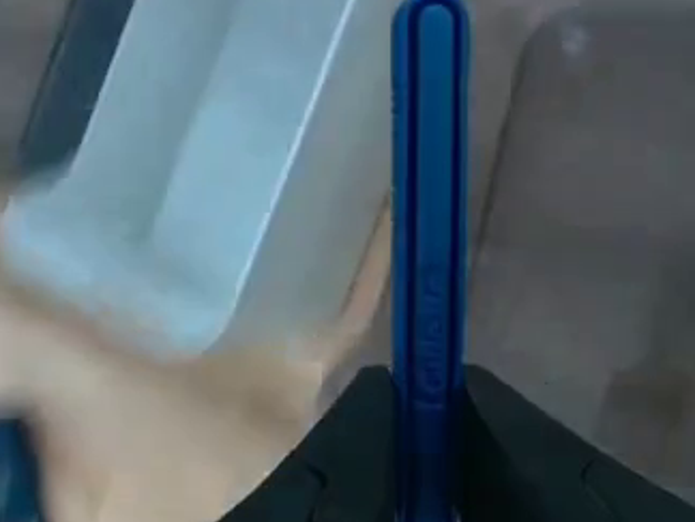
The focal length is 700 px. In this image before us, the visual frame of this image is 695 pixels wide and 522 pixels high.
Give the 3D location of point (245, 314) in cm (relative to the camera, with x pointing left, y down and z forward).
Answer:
(3.5, 1.9, 24.2)

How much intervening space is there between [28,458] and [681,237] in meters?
0.339

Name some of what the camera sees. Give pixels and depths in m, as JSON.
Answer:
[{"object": "thin blue stick", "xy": [432, 162], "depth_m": 0.087}]

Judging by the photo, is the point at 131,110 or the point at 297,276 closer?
the point at 297,276

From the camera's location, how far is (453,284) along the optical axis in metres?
0.088

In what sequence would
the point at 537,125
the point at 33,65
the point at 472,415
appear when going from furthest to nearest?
the point at 33,65, the point at 537,125, the point at 472,415

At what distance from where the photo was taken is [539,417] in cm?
8.6

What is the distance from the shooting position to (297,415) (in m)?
0.308

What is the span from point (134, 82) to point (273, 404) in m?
0.162

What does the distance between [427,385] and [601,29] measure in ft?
0.754

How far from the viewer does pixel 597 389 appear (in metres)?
0.249

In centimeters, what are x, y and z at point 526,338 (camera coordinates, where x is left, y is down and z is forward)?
(-6.9, 3.0, 26.4)

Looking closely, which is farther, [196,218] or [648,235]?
[196,218]

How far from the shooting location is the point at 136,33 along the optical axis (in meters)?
0.322

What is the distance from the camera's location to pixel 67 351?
15.14 inches

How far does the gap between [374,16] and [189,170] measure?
15.4 centimetres

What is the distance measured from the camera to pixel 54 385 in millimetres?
384

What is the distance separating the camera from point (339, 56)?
9.15 inches
